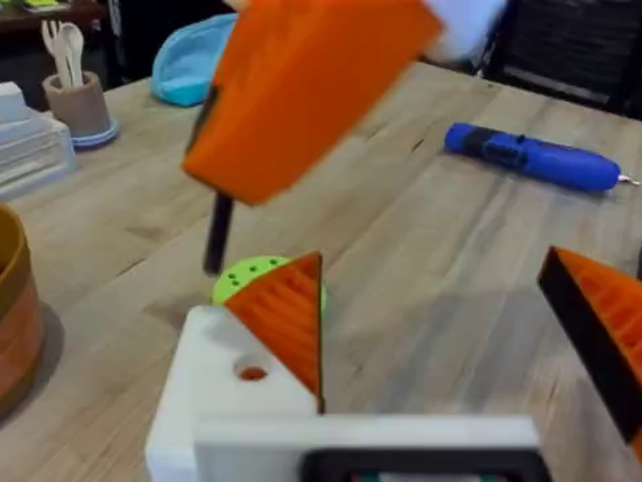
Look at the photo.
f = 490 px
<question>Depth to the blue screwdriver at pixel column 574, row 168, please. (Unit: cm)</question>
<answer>57.0</answer>
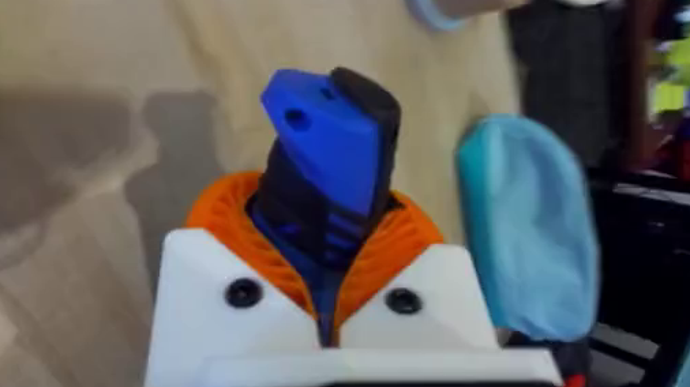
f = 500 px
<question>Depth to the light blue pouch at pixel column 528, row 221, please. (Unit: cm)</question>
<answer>42.7</answer>
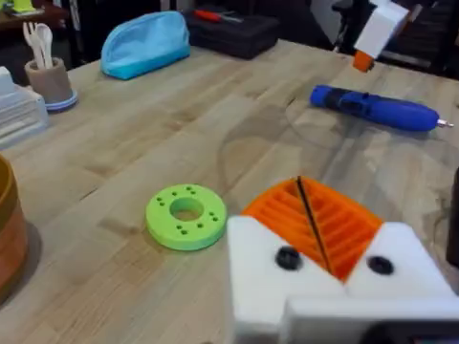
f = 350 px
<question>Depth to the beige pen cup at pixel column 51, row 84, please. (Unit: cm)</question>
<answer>54.7</answer>
